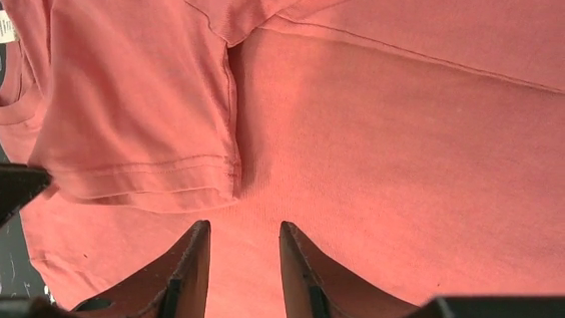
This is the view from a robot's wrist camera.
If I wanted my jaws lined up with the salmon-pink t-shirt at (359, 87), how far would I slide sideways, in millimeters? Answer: Right by 57 millimeters
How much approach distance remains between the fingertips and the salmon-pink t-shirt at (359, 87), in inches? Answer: 3.1 inches
